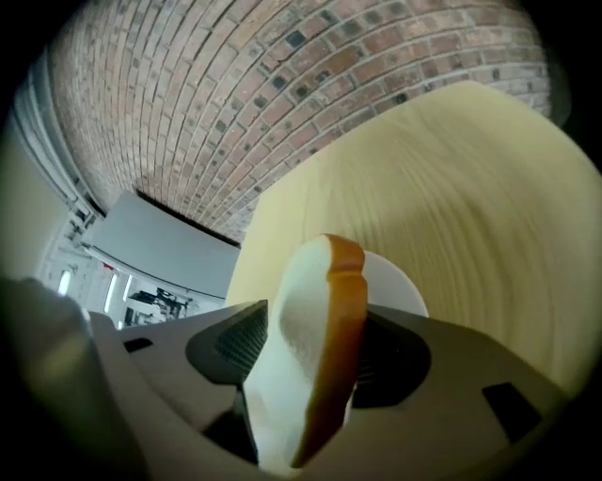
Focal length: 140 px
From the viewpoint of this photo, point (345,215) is seventeen centimetres away.
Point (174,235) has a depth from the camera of ninety-three centimetres.
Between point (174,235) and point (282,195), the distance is one hundred seventeen centimetres.
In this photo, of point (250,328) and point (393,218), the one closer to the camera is point (250,328).
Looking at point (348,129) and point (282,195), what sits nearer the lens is point (282,195).
